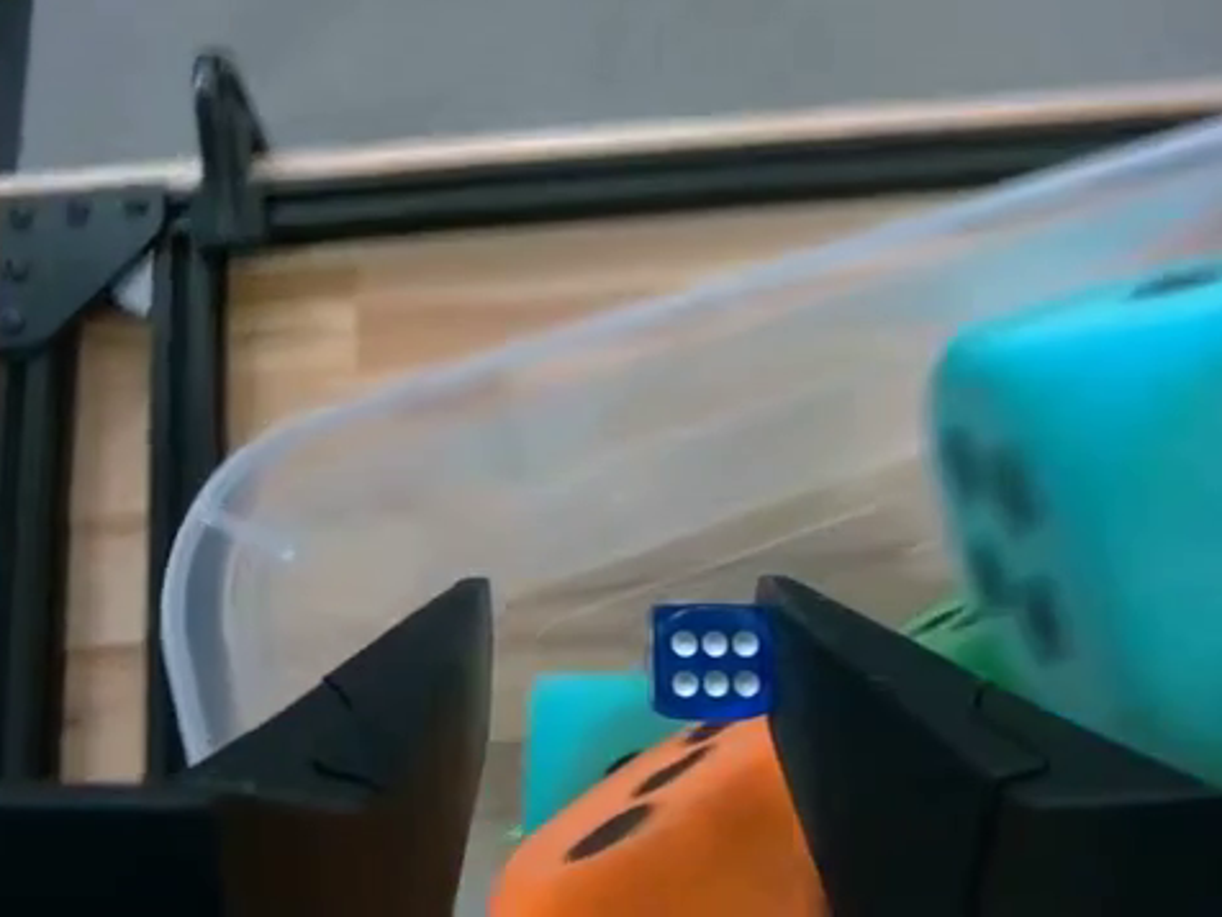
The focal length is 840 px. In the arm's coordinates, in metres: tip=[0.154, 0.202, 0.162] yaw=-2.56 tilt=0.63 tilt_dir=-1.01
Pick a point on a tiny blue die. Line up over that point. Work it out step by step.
Tiny blue die: at (714, 663)
Where the gripper would land: (578, 663)
Gap right in the image ≈ 0.009 m
Gap up in the image ≈ -0.007 m
Image right, in the arm's axes = (cos(yaw), sin(yaw)) = (cos(-2.56), sin(-2.56)) = (-0.836, -0.549)
Image up, in the arm's axes = (-sin(yaw), cos(yaw)) = (0.549, -0.836)
Move = gap right × image right + gap up × image up = 0.009 × (-0.836, -0.549) + (-0.007) × (0.549, -0.836) = (-0.011, 0.001) m
Goal = tip + move = (0.154, 0.202) + (-0.011, 0.001) = (0.143, 0.203) m
Distance to move = √((-0.011)² + 0.001²) = 0.011 m
Lined up before moving (within 0.02 m)? 0.011 < 0.02, so yes
